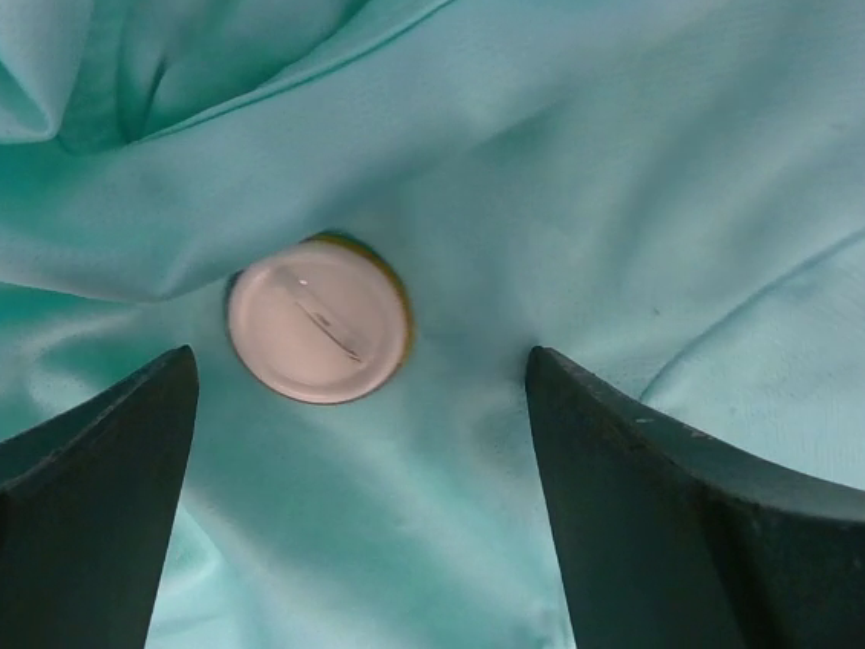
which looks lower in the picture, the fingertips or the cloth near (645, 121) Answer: In the picture, the fingertips appear lower than the cloth near (645, 121).
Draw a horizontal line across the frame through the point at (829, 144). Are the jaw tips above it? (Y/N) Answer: N.
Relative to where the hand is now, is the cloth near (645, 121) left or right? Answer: Hmm, right.
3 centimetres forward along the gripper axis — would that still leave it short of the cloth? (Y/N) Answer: N
